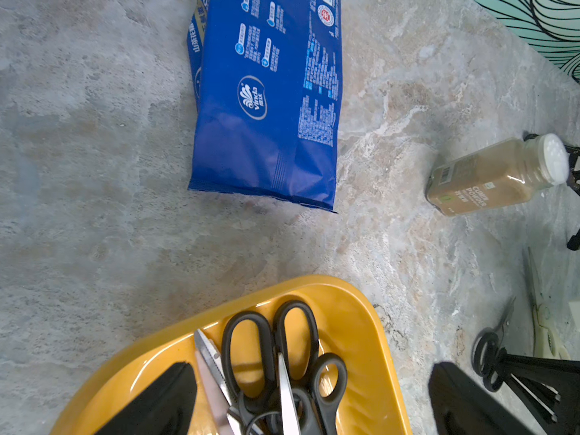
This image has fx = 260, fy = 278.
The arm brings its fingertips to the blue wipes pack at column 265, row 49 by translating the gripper three centimetres left, eleven centimetres up and fifteen centimetres forward.
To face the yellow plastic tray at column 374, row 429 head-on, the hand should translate four centimetres right and eleven centimetres down.
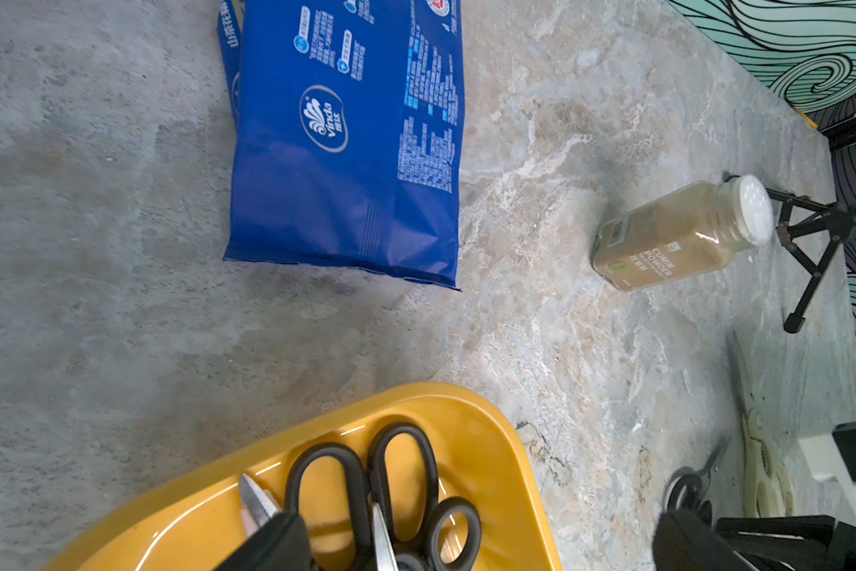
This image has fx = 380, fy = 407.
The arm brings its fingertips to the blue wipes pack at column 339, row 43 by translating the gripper seven centimetres left, eleven centimetres up and fifteen centimetres forward.
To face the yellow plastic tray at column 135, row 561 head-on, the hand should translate thirteen centimetres left and five centimetres down.
